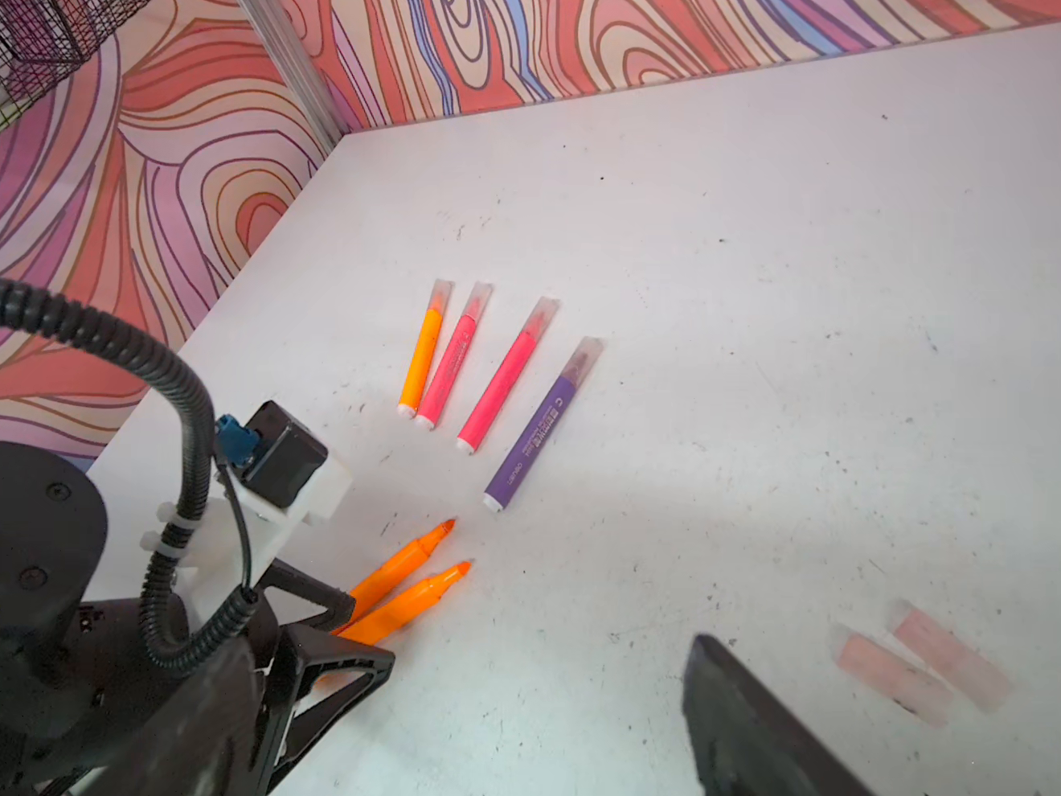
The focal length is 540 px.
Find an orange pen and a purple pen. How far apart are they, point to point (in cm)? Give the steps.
Orange pen: at (423, 592), depth ≈ 33.1 cm
Purple pen: at (520, 458), depth ≈ 36.2 cm
Gap in the image plane ≈ 9.5 cm
Depth gap = 36.2 − 33.1 = 3.1 cm
Straight-line distance = √(gap in the image plane² + depth gap²) = √(9.5² + 3.1²) = 10.0 cm
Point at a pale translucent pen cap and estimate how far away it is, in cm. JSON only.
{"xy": [483, 288], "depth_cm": 48.2}
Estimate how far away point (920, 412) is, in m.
0.293
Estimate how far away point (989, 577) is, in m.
0.242
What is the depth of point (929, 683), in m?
0.229
